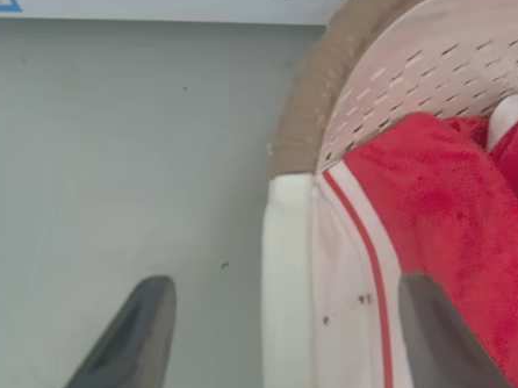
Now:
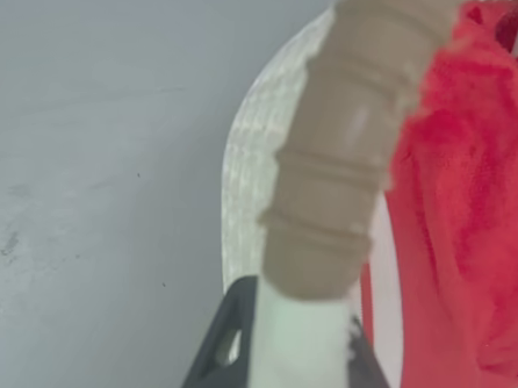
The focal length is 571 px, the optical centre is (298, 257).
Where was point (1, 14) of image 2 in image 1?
out of view
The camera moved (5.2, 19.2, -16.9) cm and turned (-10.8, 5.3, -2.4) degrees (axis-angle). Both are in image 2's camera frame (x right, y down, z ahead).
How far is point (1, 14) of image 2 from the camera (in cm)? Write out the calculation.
Match in image 1: out of view, so can't triangulate
Estimated depth ≈ 41.1 cm
